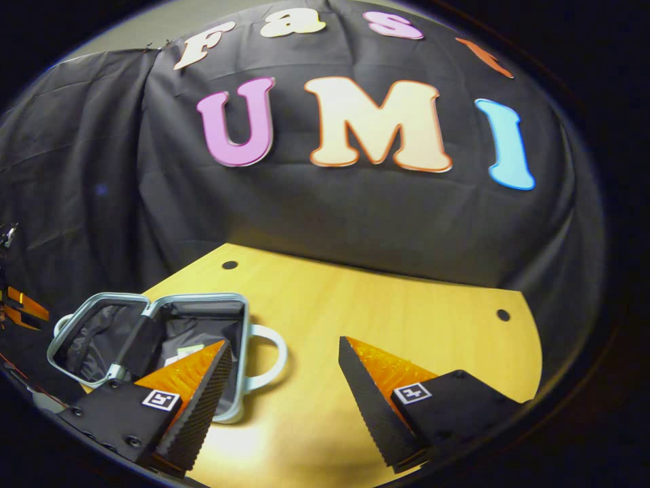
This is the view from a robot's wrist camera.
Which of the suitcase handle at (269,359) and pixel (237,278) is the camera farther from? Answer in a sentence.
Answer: Between pixel (237,278) and the suitcase handle at (269,359), the one that lies farther from the camera is pixel (237,278).
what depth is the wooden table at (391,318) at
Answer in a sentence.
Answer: Along the camera's viewing axis, the wooden table at (391,318) is 49.8 centimetres out.
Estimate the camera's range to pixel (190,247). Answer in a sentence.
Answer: The camera's distance to pixel (190,247) comes out to 83.6 centimetres.
